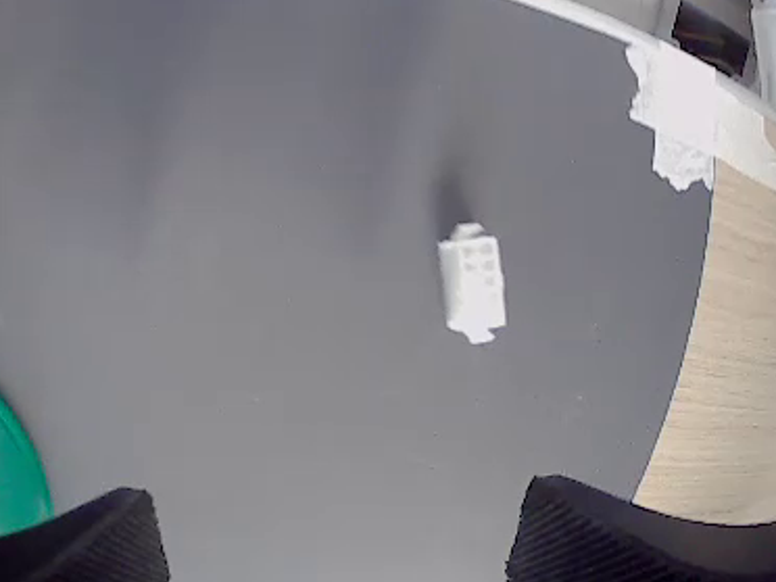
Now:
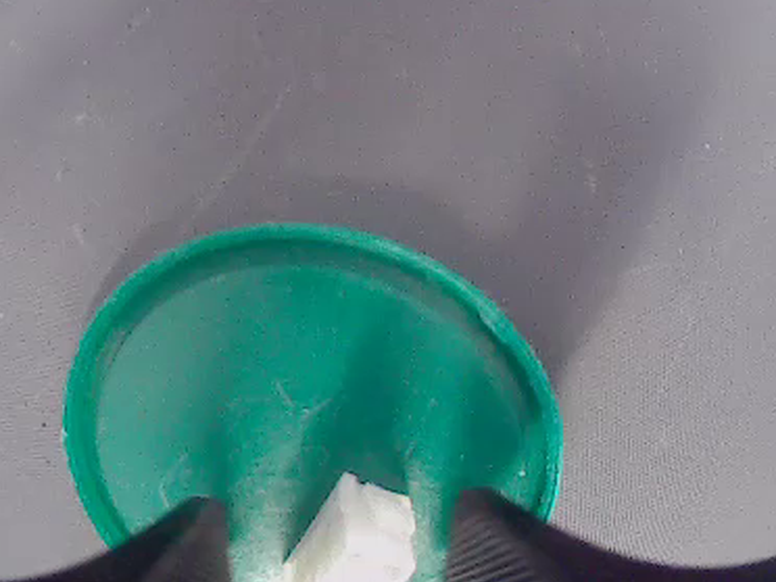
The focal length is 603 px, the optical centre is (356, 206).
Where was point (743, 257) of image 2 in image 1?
[80, 326]
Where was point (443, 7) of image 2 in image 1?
out of view
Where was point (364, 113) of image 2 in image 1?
out of view
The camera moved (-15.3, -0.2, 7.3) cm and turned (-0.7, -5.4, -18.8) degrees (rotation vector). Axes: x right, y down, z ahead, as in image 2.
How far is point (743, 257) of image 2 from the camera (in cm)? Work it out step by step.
In image 1: (80, 326)
Lens distortion: too large to triangulate
Depth by eye: about 9.1 cm
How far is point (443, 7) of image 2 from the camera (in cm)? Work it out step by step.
In image 1: out of view, so can't triangulate
Depth by eye: about 9.8 cm
